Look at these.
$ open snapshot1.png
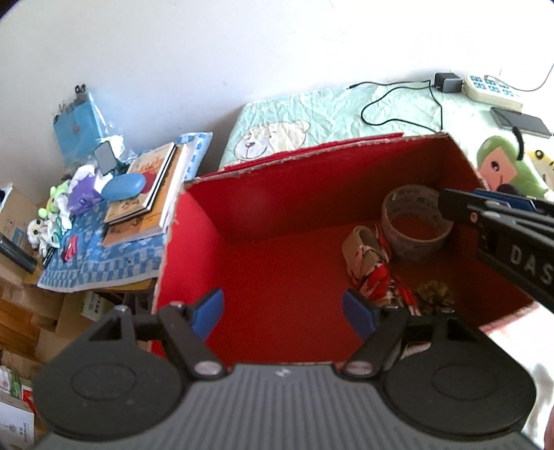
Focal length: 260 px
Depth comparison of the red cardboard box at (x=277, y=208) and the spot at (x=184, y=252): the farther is the red cardboard box at (x=277, y=208).
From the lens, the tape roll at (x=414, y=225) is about 308 mm away.
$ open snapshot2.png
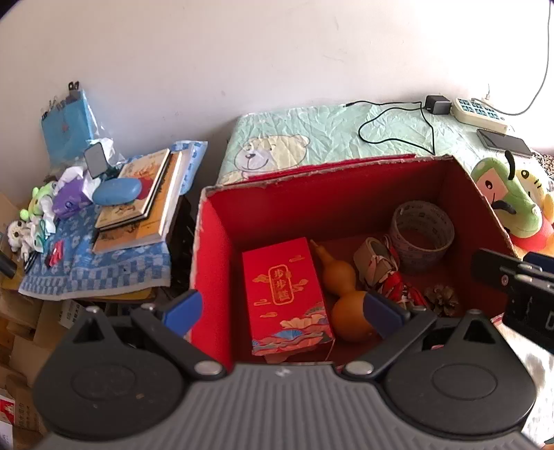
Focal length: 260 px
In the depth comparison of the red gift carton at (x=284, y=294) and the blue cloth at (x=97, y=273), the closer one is the red gift carton.
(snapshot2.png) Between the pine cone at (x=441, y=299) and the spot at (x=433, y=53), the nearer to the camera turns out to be the pine cone at (x=441, y=299).
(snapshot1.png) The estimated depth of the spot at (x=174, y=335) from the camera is 74 mm.
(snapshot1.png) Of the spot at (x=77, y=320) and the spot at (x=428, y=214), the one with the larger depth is the spot at (x=77, y=320).
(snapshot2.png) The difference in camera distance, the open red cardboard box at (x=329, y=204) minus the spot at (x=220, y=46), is -179 mm.
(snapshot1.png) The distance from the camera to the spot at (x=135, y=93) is 568 mm.
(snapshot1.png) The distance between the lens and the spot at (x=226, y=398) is 49 mm.
